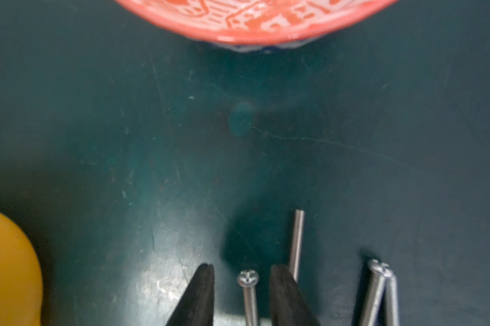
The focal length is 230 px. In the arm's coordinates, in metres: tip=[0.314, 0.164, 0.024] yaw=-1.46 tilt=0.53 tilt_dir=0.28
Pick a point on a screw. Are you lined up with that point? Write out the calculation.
Screw: at (251, 309)
Where the gripper would land: (239, 266)
Offset right in the image ≈ 0.005 m
Offset up in the image ≈ -0.017 m
Image right, in the arm's axes = (cos(yaw), sin(yaw)) = (cos(-1.46), sin(-1.46)) = (0.111, -0.994)
Image up, in the arm's axes = (-sin(yaw), cos(yaw)) = (0.994, 0.111)
Move = offset right × image right + offset up × image up = 0.005 × (0.111, -0.994) + (-0.017) × (0.994, 0.111) = (-0.016, -0.007) m
Goal = tip + move = (0.314, 0.164) + (-0.016, -0.007) = (0.298, 0.157) m
Distance to move = √((-0.016)² + (-0.007)²) = 0.017 m
Lined up (within 0.02 m)? 0.017 < 0.02, so yes
